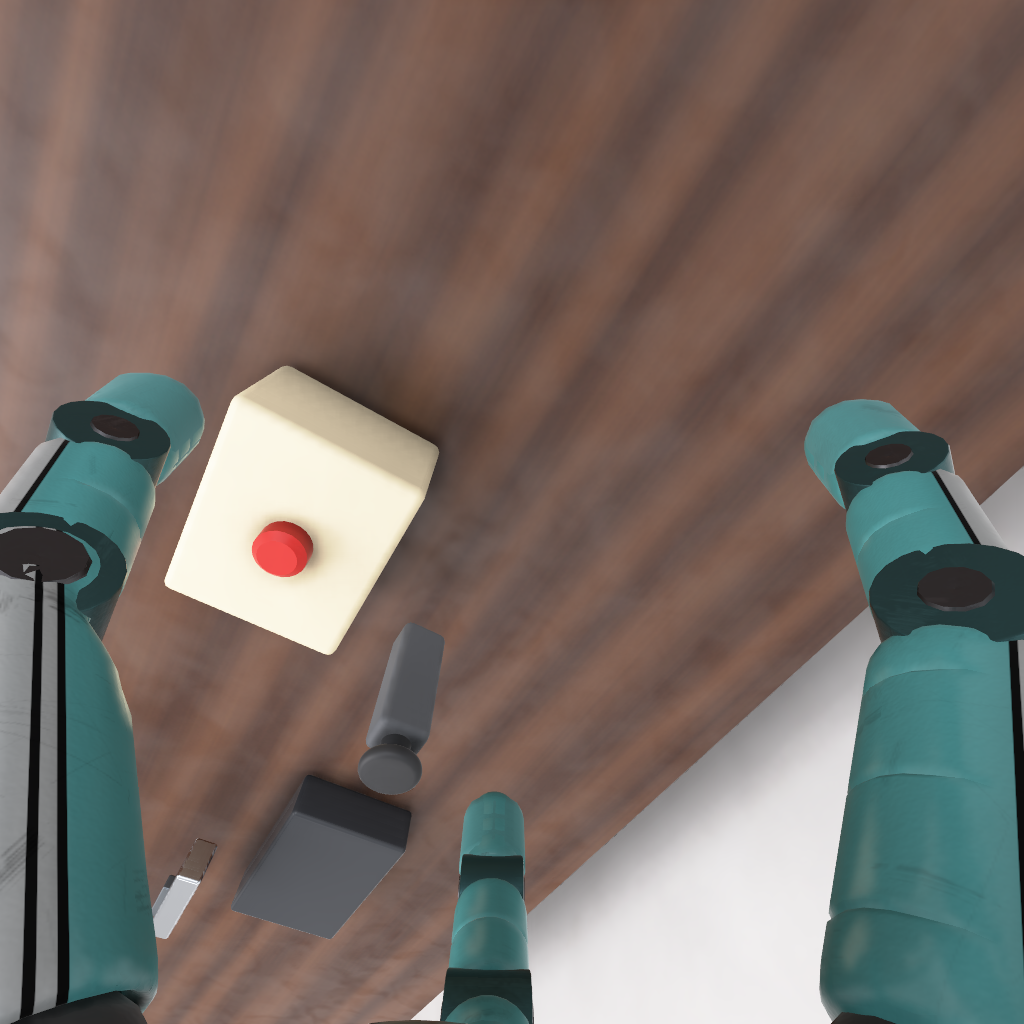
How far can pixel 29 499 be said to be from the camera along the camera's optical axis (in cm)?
7.4

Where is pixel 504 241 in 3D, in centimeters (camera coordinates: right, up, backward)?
(-0.3, 11.1, -22.9)

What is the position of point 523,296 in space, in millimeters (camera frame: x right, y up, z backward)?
(5, 92, -239)

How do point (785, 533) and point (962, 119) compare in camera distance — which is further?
point (785, 533)

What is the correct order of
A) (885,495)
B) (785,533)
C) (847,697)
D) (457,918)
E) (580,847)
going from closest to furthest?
(885,495) < (457,918) < (785,533) < (580,847) < (847,697)

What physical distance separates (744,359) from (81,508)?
24.8 cm

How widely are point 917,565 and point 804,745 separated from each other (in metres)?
0.492

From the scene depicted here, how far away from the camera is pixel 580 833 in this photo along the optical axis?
409 millimetres

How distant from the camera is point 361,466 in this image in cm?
21.7

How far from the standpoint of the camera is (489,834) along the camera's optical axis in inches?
6.30

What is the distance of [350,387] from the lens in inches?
10.13

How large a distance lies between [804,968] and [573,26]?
567 mm

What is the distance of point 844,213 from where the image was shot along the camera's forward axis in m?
0.224

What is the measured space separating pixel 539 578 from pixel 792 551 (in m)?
0.135

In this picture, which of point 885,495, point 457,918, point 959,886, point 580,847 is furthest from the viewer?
point 580,847

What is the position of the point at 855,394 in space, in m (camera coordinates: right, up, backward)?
(0.158, 0.054, -0.258)

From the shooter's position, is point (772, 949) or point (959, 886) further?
point (772, 949)

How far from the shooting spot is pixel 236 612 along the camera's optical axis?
0.249m

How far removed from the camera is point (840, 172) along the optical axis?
0.217 meters

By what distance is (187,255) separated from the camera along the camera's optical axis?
0.232 m

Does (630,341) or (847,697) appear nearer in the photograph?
(630,341)

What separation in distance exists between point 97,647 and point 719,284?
246 mm

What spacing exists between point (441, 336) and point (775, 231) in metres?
0.144
